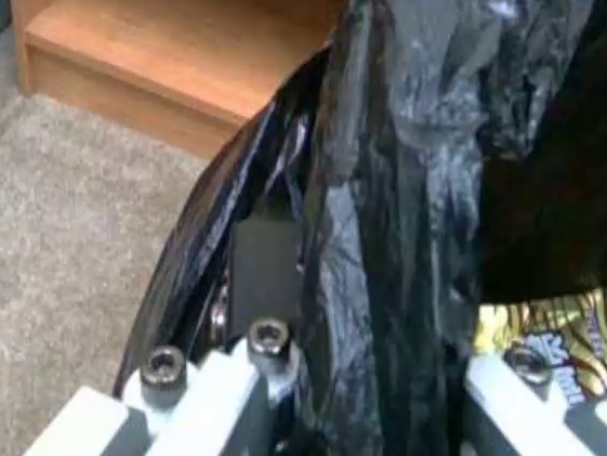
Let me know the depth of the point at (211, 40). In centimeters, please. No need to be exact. 63 centimeters
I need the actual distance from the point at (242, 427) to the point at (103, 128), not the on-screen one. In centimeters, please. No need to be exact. 57 centimeters
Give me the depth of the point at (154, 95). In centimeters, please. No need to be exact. 58 centimeters
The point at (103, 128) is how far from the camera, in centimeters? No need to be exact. 60 centimeters
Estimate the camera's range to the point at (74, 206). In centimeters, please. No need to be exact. 52 centimeters
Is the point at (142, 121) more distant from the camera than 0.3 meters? Yes
